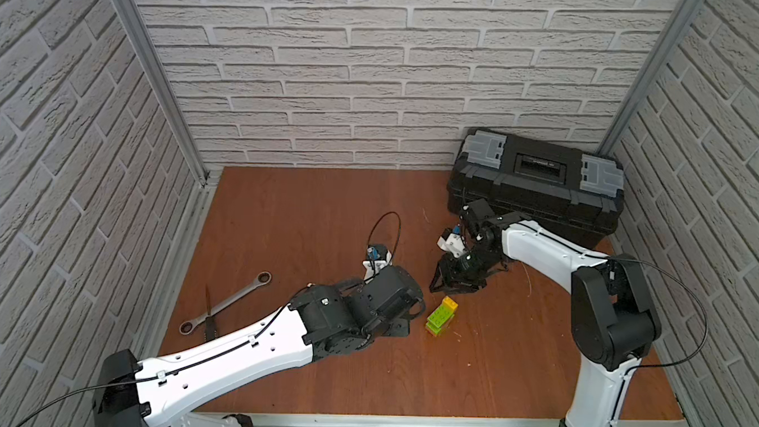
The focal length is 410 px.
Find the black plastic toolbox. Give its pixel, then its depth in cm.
(495, 176), 99.8 cm
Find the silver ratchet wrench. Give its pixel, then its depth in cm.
(195, 322), 92.9 cm
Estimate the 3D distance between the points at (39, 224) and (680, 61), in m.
1.297
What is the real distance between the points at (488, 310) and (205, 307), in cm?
66.4
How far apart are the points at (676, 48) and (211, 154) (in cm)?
121.9
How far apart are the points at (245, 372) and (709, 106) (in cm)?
98.5
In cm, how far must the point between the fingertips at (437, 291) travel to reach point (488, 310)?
14.1
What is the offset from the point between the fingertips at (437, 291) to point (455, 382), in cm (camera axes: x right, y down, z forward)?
2.9, 17.9, -6.7
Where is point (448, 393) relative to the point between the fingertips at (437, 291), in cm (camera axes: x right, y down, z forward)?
1.1, 19.5, -8.0
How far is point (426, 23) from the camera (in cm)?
91.5
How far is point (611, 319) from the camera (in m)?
0.519
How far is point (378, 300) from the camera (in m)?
0.529
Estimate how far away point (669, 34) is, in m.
0.903
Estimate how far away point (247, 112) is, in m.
1.106
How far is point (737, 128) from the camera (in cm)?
75.7
